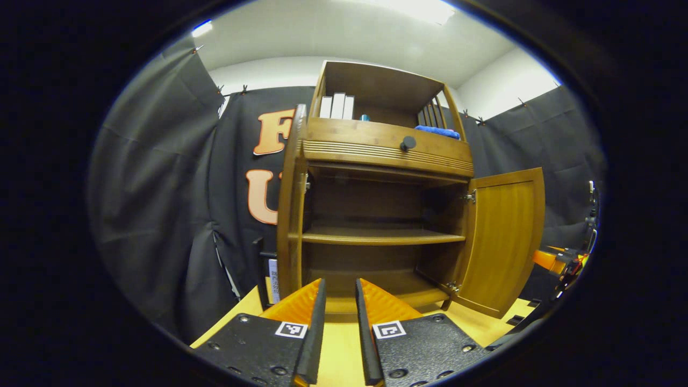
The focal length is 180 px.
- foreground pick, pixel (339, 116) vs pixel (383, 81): pixel (339, 116)
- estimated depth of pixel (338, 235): 47.8 cm
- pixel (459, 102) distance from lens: 157.9 cm
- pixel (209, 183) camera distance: 73.5 cm
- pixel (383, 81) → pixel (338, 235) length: 78.8 cm
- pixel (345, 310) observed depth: 40.6 cm
